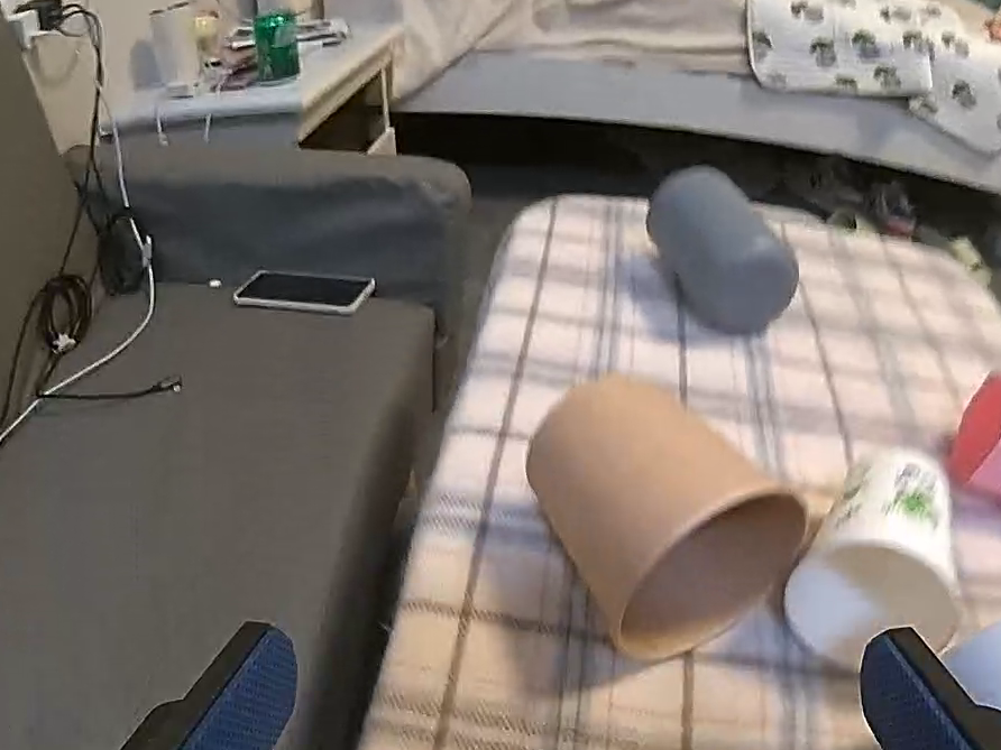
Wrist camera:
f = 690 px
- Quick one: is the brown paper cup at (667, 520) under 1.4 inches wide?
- no
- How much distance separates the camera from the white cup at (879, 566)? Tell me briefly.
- It's about 9.3 inches away.
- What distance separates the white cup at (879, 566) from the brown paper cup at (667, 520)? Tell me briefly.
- 3.4 inches
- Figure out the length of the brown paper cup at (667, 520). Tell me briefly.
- I'd guess 4.6 inches.
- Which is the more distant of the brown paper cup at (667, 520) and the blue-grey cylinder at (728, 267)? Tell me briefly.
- My answer is the blue-grey cylinder.
